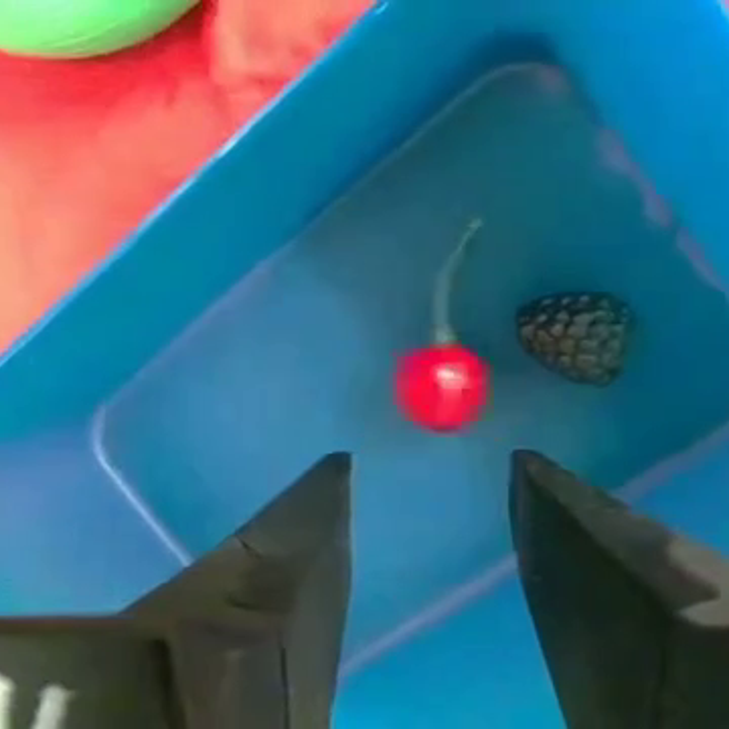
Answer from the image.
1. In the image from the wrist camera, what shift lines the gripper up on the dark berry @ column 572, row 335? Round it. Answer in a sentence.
It needs 4 cm to the right and 1 cm up.
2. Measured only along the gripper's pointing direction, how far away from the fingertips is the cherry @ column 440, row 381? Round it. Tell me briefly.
About 5 cm.
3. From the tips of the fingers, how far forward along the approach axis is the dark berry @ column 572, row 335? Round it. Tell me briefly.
Estimated 6 cm.
